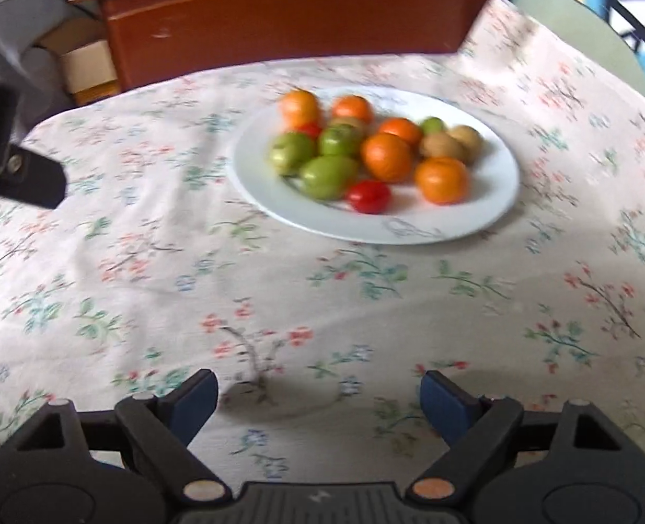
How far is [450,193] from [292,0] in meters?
0.280

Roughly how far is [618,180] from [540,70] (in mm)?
137

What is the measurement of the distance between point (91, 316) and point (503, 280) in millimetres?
229

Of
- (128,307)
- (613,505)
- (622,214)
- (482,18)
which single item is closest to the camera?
(613,505)

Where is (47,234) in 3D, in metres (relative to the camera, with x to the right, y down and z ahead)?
(-0.207, -0.024, 0.241)

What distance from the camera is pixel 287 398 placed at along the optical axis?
157mm

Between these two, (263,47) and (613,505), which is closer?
(613,505)

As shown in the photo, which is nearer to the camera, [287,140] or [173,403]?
[173,403]

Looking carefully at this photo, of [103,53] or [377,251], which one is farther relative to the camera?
[103,53]

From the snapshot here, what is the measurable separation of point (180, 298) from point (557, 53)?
0.354 metres

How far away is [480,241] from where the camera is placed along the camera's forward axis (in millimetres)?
213

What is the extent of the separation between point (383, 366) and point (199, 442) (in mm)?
86

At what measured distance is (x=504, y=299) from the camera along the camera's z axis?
0.615 feet

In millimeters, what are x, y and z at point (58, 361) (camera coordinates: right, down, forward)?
(-141, 51, 169)

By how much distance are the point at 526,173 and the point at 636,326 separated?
14.5 cm

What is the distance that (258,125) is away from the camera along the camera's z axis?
29.0cm

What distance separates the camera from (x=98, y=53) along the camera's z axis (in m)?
0.445

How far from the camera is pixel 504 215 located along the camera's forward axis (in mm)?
226

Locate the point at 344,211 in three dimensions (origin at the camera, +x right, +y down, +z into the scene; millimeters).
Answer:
(13, -30, 225)

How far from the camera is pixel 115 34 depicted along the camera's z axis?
0.336 meters

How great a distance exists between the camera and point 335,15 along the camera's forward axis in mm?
355

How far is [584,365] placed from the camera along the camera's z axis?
0.157 metres

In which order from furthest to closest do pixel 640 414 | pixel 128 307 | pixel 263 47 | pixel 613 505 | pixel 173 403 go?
pixel 263 47, pixel 128 307, pixel 640 414, pixel 173 403, pixel 613 505
